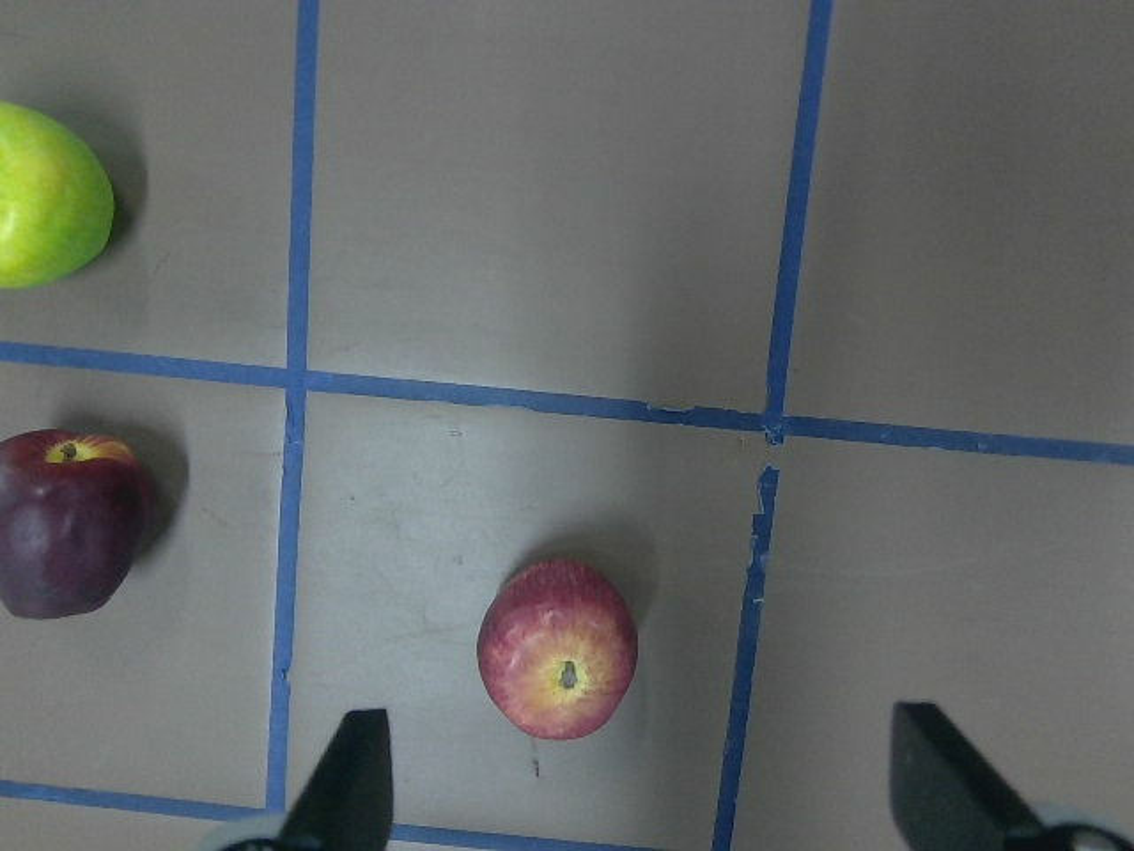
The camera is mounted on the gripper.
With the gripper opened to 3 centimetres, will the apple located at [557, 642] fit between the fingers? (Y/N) N
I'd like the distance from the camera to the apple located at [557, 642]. 36.0 centimetres
